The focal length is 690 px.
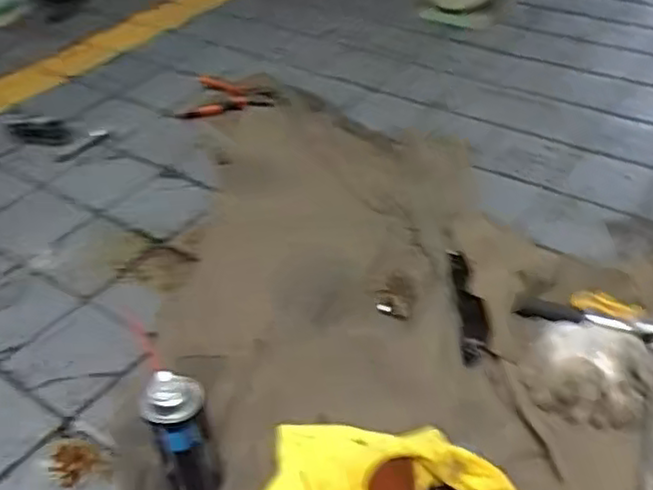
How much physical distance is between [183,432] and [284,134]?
26.22 inches

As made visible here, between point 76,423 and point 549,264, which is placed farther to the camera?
point 549,264

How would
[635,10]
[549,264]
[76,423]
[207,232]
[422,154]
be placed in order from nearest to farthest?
[76,423]
[549,264]
[207,232]
[422,154]
[635,10]

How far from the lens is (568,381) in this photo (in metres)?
0.783

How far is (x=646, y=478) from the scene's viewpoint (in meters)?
0.689

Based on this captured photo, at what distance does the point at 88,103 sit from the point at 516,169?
0.800 m

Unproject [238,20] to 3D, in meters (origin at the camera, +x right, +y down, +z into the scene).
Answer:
(-0.200, -0.513, 1.604)

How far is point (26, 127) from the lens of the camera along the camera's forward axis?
1191mm

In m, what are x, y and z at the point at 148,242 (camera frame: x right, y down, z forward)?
(-0.262, -0.003, 1.027)

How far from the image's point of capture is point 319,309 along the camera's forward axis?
2.962 ft

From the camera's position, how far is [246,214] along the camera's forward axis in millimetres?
1060

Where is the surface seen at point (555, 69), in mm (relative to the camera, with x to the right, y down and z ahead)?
(487, -372, 1456)

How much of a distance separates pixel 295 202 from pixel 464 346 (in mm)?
363

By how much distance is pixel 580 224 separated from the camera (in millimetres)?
1066

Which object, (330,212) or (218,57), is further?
(218,57)

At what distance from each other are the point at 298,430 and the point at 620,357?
1.292 ft

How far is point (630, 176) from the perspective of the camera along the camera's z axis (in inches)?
46.33

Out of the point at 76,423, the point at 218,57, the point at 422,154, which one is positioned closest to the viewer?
the point at 76,423

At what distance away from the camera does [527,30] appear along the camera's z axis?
1.591 meters

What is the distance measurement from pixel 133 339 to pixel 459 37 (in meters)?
1.032

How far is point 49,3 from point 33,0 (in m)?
0.032

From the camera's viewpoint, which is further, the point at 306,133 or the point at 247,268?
the point at 306,133

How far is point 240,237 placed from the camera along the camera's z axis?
1007 millimetres
